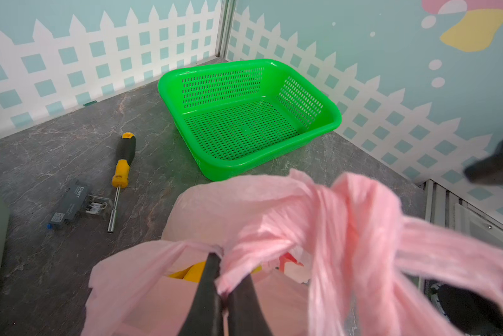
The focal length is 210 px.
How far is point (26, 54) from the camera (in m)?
0.391
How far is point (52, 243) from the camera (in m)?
0.304
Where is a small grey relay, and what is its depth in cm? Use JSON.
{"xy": [70, 208], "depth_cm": 31.8}
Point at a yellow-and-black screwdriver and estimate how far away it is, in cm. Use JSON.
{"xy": [120, 174], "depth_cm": 36.7}
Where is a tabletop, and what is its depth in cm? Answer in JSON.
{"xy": [56, 149], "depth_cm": 40.1}
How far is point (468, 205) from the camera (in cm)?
52.2
